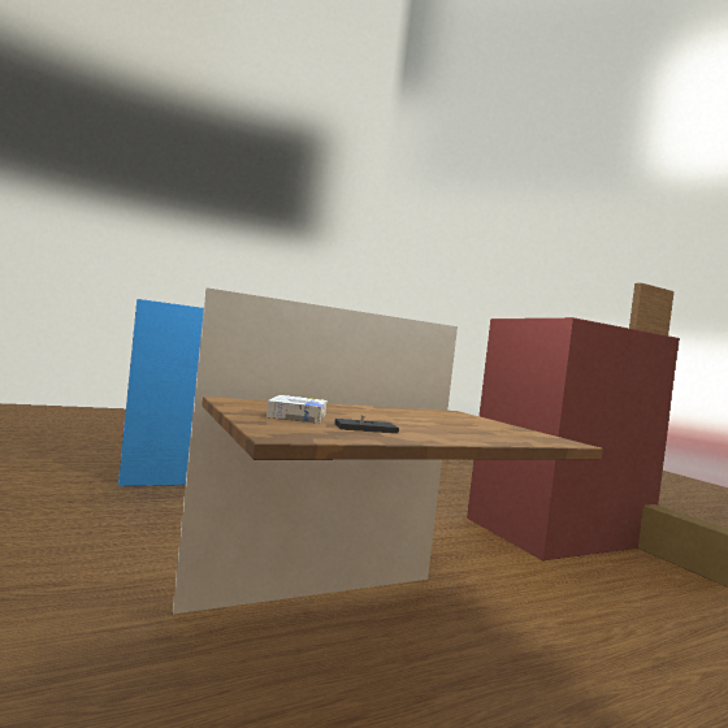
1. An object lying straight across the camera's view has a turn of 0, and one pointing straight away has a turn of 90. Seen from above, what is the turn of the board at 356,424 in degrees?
14
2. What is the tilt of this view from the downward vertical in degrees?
89
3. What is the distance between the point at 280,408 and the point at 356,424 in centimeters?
18.9
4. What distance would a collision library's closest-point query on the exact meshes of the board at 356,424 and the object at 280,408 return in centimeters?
3.5
